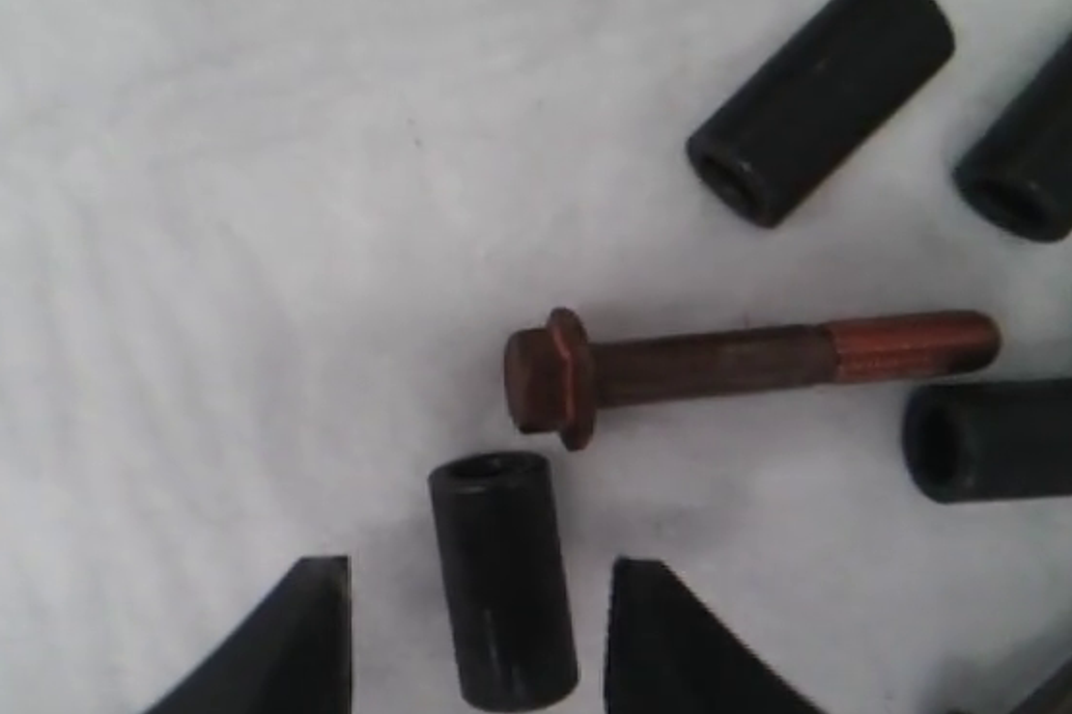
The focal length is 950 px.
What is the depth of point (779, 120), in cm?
11.8
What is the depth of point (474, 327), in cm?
14.2
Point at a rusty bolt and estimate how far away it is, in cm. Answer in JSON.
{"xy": [561, 377], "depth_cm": 12.3}
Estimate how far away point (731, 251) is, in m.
0.14
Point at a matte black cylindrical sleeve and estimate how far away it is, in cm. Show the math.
Location: (879, 41)
Edges: (779, 50), (864, 137)
Size in pixels = √((864 − 779)² + (137 − 50)²) = 122 px
Physical size ≈ 1.6 cm
Distance from the camera = focal length × physical size / size in pixels = 950 × 1.6 / 122 = 12.5 cm
